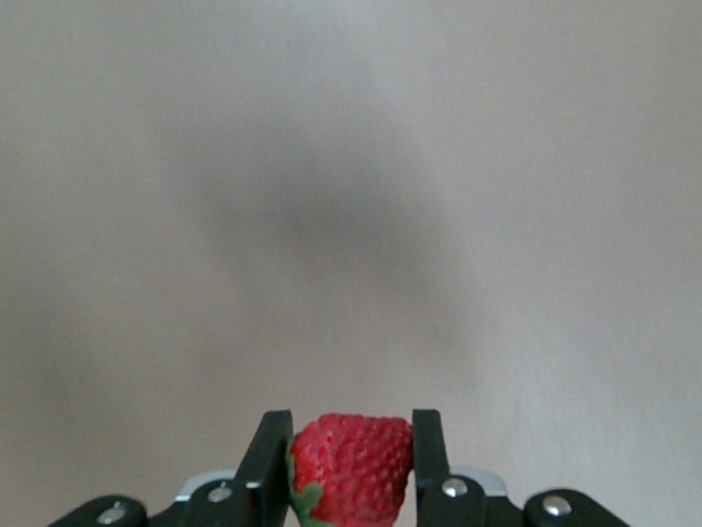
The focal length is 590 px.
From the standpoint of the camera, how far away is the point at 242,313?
0.301m

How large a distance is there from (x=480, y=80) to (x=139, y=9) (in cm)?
19.1

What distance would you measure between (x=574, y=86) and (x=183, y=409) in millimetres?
255

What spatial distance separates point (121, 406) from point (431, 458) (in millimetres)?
221

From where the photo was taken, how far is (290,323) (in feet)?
0.974

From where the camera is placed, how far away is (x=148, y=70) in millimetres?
318

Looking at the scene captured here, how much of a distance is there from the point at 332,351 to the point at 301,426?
0.039m

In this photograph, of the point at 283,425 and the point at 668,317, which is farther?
the point at 668,317

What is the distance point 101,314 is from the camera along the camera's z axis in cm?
31.3

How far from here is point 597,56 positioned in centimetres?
28.1

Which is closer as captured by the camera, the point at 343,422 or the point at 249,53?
the point at 343,422

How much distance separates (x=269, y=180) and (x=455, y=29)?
124mm

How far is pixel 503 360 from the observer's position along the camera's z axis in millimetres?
280

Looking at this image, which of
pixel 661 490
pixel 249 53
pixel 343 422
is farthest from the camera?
pixel 249 53

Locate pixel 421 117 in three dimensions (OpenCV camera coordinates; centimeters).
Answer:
(3.6, -7.5, 29.4)

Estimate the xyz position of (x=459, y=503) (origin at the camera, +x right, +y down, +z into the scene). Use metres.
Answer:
(0.021, 0.046, 0.114)

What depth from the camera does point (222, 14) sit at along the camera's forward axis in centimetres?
31.4

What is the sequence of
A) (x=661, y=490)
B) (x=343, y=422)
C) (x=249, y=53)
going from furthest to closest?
(x=249, y=53) → (x=661, y=490) → (x=343, y=422)

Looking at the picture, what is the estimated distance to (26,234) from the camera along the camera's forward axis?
1.058 ft

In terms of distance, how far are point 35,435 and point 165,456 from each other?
0.232 feet

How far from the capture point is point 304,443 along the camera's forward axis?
0.466 ft

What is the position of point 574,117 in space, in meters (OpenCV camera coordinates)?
(0.112, -0.073, 0.281)

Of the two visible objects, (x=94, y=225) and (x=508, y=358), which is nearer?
(x=508, y=358)
